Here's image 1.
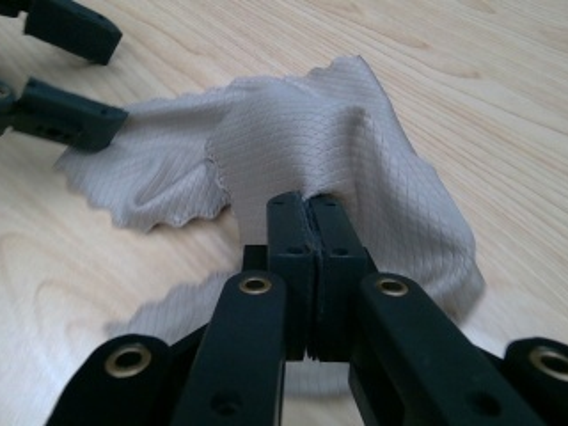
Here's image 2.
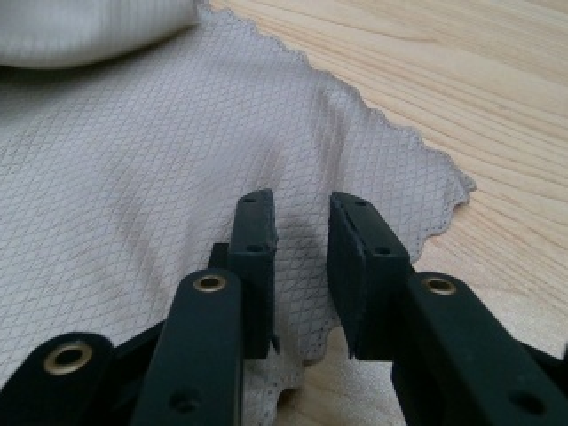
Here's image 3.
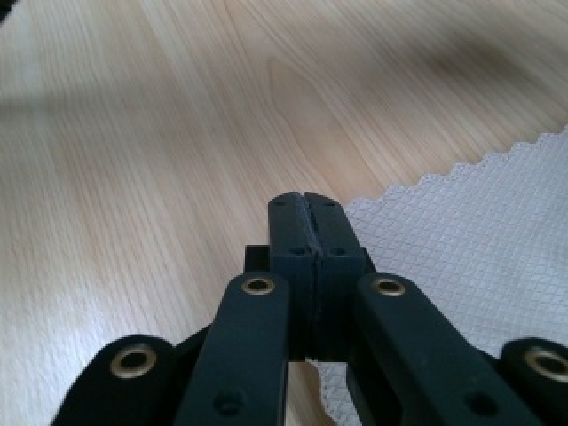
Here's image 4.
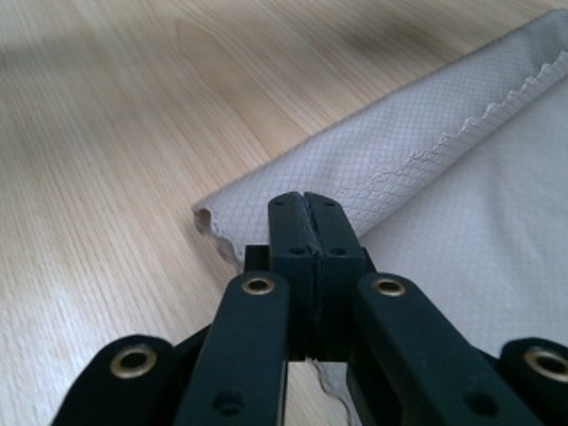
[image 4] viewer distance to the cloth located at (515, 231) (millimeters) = 150
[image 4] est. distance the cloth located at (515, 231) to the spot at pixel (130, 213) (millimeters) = 148
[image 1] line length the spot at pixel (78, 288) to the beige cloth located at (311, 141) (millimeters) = 104
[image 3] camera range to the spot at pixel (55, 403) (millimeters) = 106
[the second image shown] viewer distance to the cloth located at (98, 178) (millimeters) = 103
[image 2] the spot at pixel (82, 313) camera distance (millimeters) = 87
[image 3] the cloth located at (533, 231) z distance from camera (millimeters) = 156
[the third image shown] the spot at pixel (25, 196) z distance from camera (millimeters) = 137
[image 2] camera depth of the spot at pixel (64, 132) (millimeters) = 114
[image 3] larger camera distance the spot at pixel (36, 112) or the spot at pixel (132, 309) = spot at pixel (36, 112)
